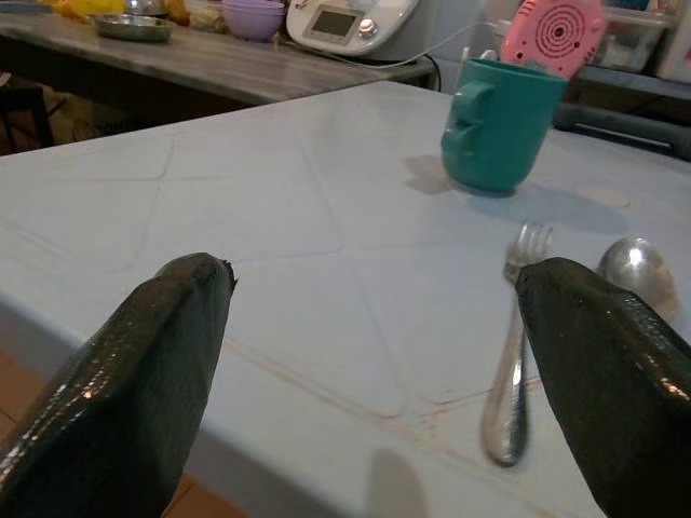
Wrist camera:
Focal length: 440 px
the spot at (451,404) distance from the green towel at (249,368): not in the image
